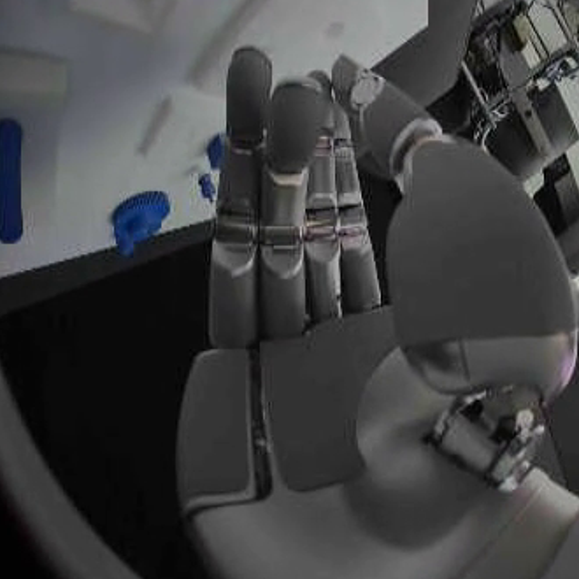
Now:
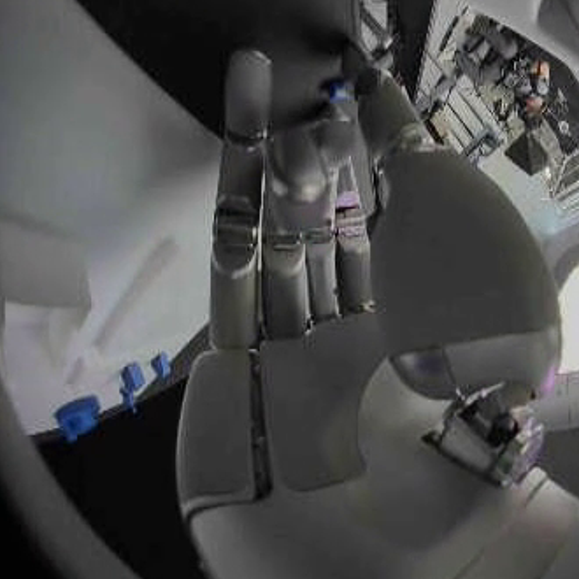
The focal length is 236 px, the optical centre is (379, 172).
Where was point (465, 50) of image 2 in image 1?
out of view
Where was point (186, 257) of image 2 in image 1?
out of view
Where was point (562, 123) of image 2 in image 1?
out of view
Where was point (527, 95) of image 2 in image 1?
out of view
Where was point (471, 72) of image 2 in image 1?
out of view
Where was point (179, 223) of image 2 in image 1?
out of view
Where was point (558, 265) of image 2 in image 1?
out of view
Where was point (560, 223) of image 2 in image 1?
out of view
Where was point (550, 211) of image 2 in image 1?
out of view
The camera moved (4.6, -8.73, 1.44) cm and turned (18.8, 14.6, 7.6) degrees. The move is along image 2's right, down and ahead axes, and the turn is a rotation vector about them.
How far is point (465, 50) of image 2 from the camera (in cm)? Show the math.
In image 1: out of view, so can't triangulate
Depth by eye: about 227.9 cm
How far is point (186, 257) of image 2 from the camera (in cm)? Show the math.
In image 1: out of view, so can't triangulate
Depth by eye: about 11.0 cm
